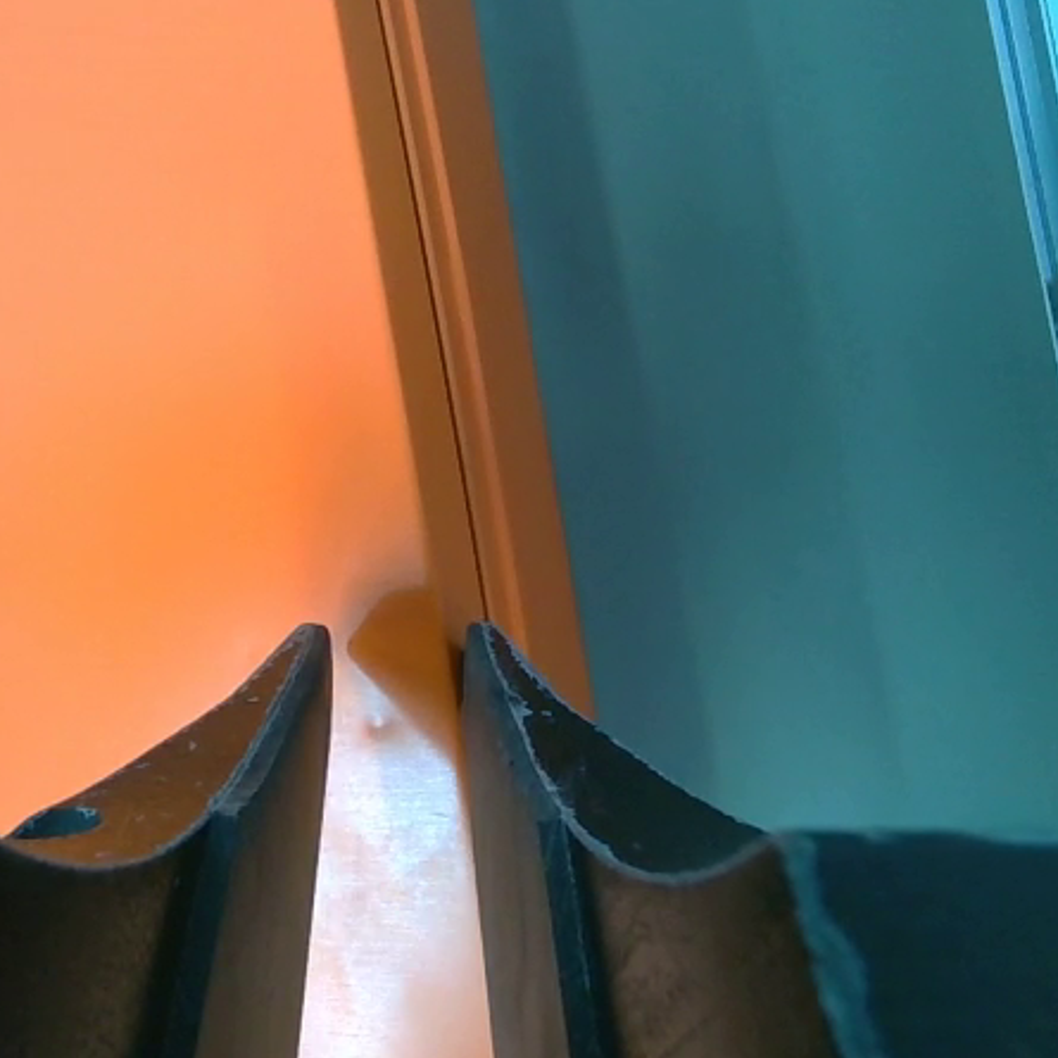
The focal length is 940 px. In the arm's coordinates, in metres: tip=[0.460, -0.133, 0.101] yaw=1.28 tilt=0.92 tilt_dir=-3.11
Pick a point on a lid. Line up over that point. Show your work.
Lid: pixel (15, 343)
Spot straight below the gripper: (394, 645)
Gap right in the picture ≈ -0.080 m
Gap up in the picture ≈ 0.053 m
Picture right, in the arm's axes = (cos(yaw), sin(yaw)) = (cos(1.28), sin(1.28)) = (0.287, 0.958)
Picture up, in the arm's axes = (-sin(yaw), cos(yaw)) = (-0.958, 0.287)
Move = gap right × picture right + gap up × picture up = -0.080 × (0.287, 0.958) + 0.053 × (-0.958, 0.287) = (-0.074, -0.061) m
New position = tip + move = (0.460, -0.133) + (-0.074, -0.061) = (0.386, -0.194) m
Length of the move = √((-0.074)² + (-0.061)²) = 0.096 m
Lined up before the move (within 0.02 m)? 0.096 ≥ 0.02, so no
